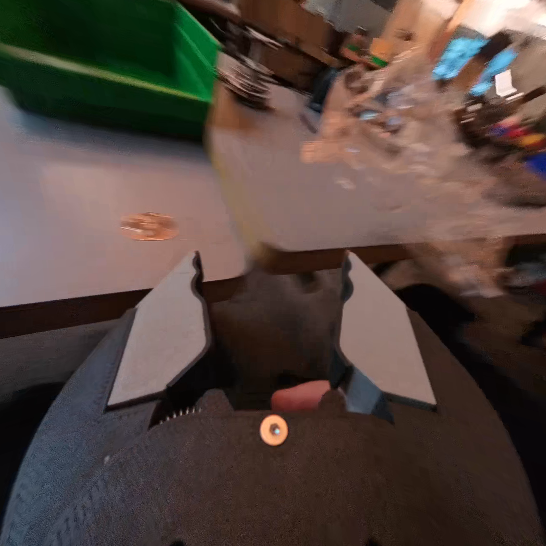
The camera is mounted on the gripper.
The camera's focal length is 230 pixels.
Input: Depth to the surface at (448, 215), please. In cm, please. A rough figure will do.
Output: Approx. 33 cm.
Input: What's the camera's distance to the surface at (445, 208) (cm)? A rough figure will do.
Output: Approx. 34 cm.
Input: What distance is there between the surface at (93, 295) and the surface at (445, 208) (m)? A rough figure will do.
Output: Approx. 0.43 m.
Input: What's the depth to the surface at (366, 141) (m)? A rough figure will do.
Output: Approx. 0.24 m.
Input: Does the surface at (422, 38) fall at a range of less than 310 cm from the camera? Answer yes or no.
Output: No.
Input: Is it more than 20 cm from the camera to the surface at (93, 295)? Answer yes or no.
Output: No.
